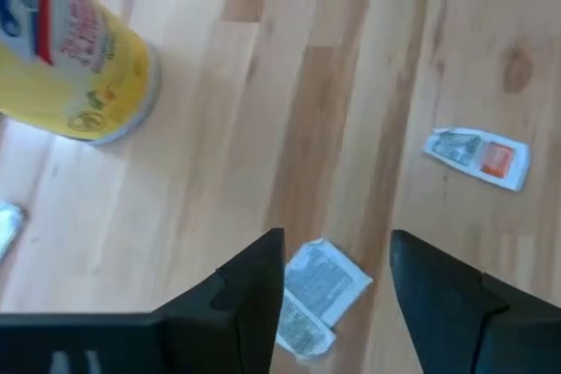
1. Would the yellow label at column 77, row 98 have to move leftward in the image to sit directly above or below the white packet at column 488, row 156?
no
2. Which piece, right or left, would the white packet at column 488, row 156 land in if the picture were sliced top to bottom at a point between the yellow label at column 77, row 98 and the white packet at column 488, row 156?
right
